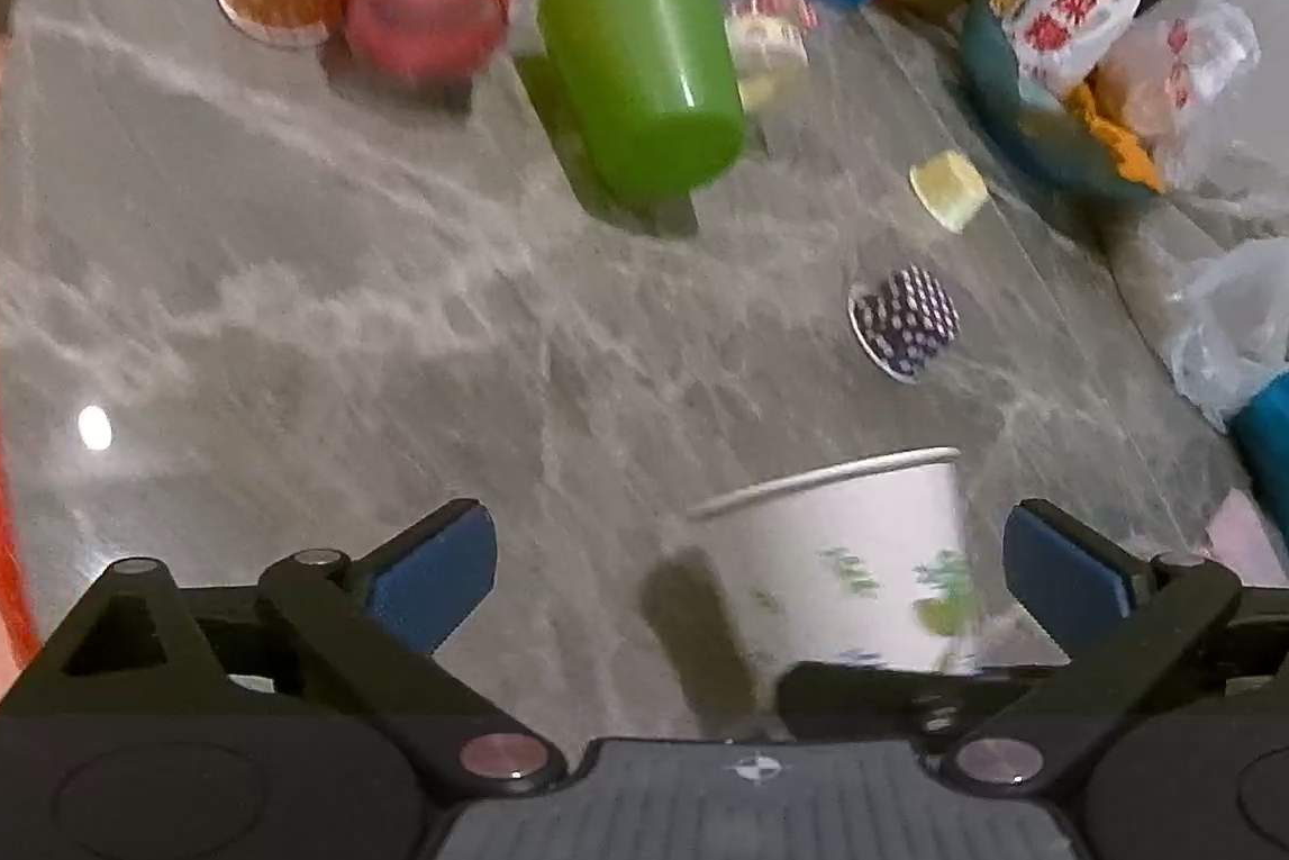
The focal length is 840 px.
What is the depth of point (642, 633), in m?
0.207
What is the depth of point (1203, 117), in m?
0.609
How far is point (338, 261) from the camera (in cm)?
20.6
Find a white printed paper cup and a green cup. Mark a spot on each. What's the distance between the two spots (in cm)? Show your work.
White printed paper cup: at (846, 567), depth ~ 17.2 cm
Green cup: at (634, 18), depth ~ 27.3 cm
Offset across the image ~ 16.6 cm
Depth offset = 27.3 - 17.2 = 10.1 cm
Straight-line distance = sqrt(offset across the image**2 + depth offset**2) = sqrt(16.6**2 + 10.1**2) = 19.4 cm
